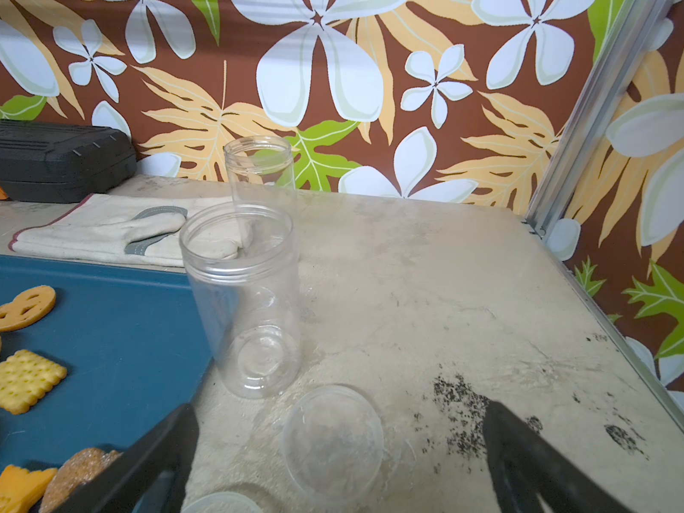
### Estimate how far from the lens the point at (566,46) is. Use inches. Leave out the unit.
14.7

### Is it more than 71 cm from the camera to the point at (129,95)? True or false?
false

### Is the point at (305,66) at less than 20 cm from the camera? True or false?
false

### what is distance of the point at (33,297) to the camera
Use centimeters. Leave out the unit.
25.5

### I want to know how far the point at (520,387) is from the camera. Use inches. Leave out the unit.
9.1

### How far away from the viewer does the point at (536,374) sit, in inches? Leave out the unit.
9.5

